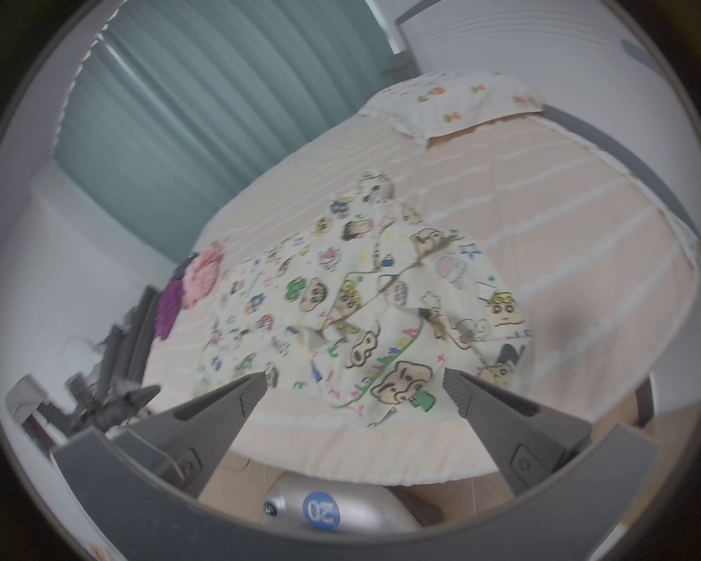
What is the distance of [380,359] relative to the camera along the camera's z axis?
147 mm

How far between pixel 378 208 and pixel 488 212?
0.161 meters

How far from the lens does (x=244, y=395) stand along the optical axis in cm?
6.8

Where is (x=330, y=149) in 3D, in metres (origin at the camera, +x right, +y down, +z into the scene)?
(-0.080, -0.536, 0.678)

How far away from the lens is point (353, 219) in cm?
33.6

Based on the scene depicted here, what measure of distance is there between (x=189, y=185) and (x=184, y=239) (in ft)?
2.399

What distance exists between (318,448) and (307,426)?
0.031 metres

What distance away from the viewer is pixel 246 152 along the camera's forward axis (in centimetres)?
122.5

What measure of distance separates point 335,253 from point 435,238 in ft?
0.532

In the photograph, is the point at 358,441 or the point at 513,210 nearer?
the point at 358,441

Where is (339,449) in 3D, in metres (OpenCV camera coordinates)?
(-0.012, 0.190, 0.169)

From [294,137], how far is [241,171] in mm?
538

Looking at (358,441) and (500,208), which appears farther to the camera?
(500,208)

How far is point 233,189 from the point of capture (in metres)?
1.441

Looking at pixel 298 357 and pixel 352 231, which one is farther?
pixel 352 231

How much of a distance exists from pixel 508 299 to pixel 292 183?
755 mm

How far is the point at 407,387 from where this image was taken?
138 millimetres

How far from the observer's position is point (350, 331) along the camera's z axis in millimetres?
228

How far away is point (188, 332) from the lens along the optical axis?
506 mm

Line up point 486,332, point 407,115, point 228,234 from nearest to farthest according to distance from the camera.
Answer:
point 486,332, point 407,115, point 228,234

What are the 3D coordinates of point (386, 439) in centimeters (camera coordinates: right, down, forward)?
(3.6, 16.1, 15.6)

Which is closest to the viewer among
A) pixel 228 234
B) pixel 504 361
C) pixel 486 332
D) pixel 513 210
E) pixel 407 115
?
pixel 504 361

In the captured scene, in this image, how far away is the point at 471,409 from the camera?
6.0 centimetres
